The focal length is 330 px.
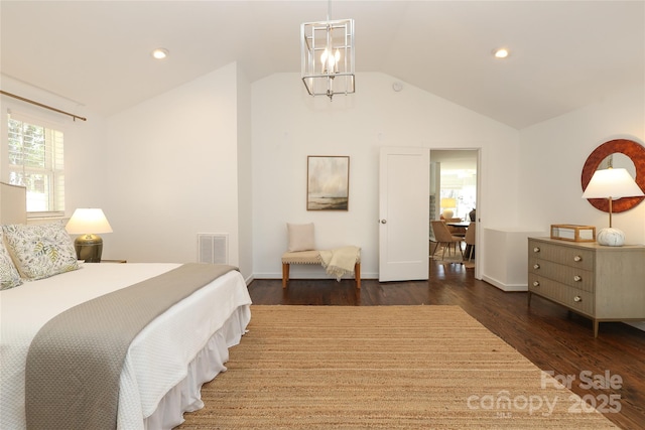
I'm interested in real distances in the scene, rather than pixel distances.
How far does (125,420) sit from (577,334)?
3.50 meters

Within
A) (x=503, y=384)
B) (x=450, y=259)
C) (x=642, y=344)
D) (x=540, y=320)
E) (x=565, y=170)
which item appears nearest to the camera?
(x=503, y=384)

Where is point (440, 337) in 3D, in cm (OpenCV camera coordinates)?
(103, 107, 283)

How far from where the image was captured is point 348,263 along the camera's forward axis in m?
4.50

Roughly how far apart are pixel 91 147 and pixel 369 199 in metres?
3.80

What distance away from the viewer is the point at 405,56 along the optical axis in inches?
171

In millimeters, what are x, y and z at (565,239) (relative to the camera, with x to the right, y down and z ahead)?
(2537, 252, 3398)

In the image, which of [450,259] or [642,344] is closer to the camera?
[642,344]

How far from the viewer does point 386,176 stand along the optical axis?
4867mm

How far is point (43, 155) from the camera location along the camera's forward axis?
3377 millimetres

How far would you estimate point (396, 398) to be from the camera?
1.94 m

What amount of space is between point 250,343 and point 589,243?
3.33 m

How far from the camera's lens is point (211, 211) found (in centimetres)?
431

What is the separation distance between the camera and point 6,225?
8.36 ft

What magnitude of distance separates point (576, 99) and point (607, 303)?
2203 mm

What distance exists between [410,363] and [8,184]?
3.67 meters

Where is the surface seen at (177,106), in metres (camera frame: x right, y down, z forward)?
(-1.91, -1.44, 4.31)

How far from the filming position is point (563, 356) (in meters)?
2.50

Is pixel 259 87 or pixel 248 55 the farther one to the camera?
pixel 259 87

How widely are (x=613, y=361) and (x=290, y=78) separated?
16.1 ft

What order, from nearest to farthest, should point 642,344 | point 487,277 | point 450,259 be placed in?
point 642,344 < point 487,277 < point 450,259

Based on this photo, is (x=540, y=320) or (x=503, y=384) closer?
(x=503, y=384)

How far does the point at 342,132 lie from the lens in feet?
16.7
